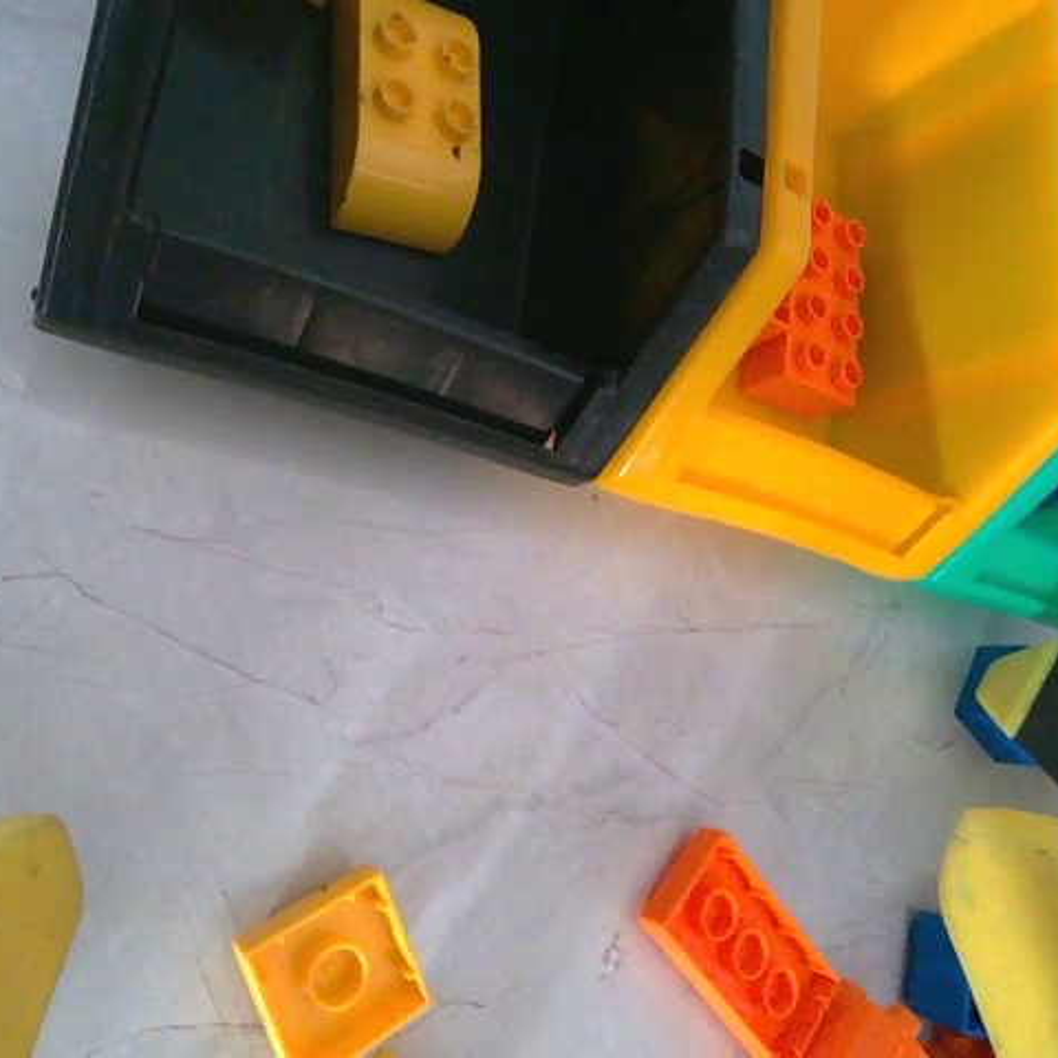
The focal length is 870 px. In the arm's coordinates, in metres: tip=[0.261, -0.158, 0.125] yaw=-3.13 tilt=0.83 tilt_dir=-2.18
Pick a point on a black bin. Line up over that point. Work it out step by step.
Black bin: at (536, 265)
Spot straight below the gripper: (233, 783)
Gap right in the picture: about 0.069 m
Gap up in the picture: about 0.130 m
Picture right, in the arm's axes = (cos(yaw), sin(yaw)) = (cos(-3.13), sin(-3.13)) = (-1.000, -0.012)
Picture up, in the arm's axes = (-sin(yaw), cos(yaw)) = (0.012, -1.000)
Move = gap right * picture right + gap up * picture up = 0.069 * (-1.000, -0.012) + 0.130 * (0.012, -1.000) = (-0.067, -0.131) m
Target = tip + move = (0.261, -0.158) + (-0.067, -0.131) = (0.194, -0.289) m
Distance to move = sqrt((-0.067)^2 + (-0.131)^2) = 0.147 m
Lined up to begin with (within 0.02 m)? 0.147 >= 0.02, so no
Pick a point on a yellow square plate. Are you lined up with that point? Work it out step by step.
Yellow square plate: at (333, 959)
Spot straight below the gripper: (233, 783)
Gap right in the picture: about 0.019 m
Gap up in the picture: about -0.035 m
Picture right, in the arm's axes = (cos(yaw), sin(yaw)) = (cos(-3.13), sin(-3.13)) = (-1.000, -0.012)
Picture up, in the arm's axes = (-sin(yaw), cos(yaw)) = (0.012, -1.000)
Move = gap right * picture right + gap up * picture up = 0.019 * (-1.000, -0.012) + (-0.035) * (0.012, -1.000) = (-0.019, 0.035) m
Target = tip + move = (0.261, -0.158) + (-0.019, 0.035) = (0.242, -0.123) m
Distance to move = sqrt((-0.019)^2 + 0.035^2) = 0.040 m
Lined up (within 0.02 m)? 0.040 >= 0.02, so no
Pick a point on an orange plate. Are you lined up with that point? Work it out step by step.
Orange plate: at (746, 948)
Spot straight below the gripper: (233, 783)
Gap right in the picture: about 0.139 m
Gap up in the picture: about -0.052 m
Picture right, in the arm's axes = (cos(yaw), sin(yaw)) = (cos(-3.13), sin(-3.13)) = (-1.000, -0.012)
Picture up, in the arm's axes = (-sin(yaw), cos(yaw)) = (0.012, -1.000)
Move = gap right * picture right + gap up * picture up = 0.139 * (-1.000, -0.012) + (-0.052) * (0.012, -1.000) = (-0.140, 0.050) m
Target = tip + move = (0.261, -0.158) + (-0.140, 0.050) = (0.121, -0.108) m
Distance to move = sqrt((-0.140)^2 + 0.050^2) = 0.149 m
Lined up (within 0.02 m)? 0.149 >= 0.02, so no
